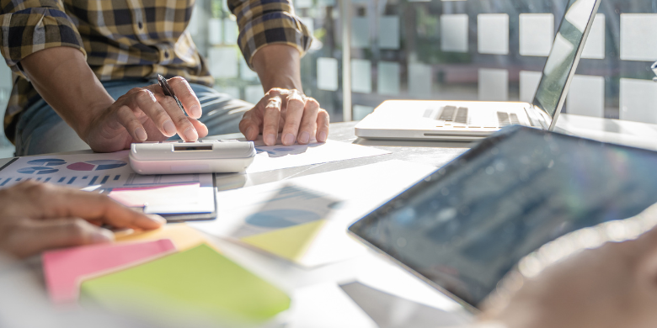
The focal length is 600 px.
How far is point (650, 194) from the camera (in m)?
0.349
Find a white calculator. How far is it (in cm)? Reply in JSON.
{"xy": [192, 156], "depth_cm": 59.1}
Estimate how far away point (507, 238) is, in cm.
34.8
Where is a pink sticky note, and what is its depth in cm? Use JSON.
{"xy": [95, 264], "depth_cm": 36.5}
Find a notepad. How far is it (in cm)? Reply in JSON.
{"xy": [189, 289], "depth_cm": 33.3}
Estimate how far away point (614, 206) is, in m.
0.347
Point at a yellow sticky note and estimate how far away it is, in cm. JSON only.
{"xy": [170, 233], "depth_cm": 42.9}
